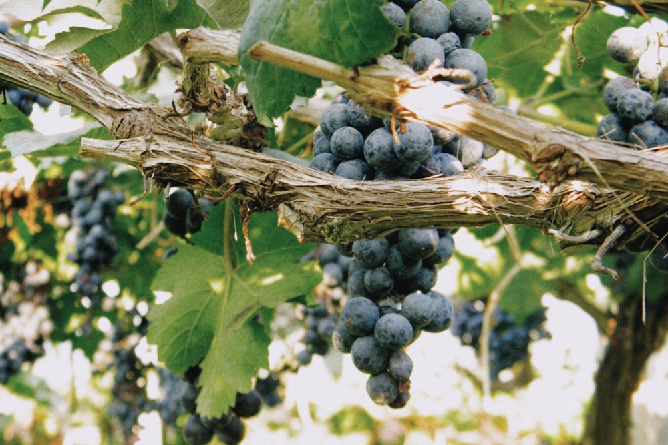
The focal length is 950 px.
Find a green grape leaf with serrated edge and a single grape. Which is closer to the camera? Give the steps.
Green grape leaf with serrated edge: at (226, 303), depth: about 49.9 cm
Single grape: at (381, 151), depth: about 39.5 cm
Compare the depths: 39.5 < 49.9
Answer: single grape
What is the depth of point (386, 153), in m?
0.395
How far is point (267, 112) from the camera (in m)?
0.391
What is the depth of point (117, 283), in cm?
72.0
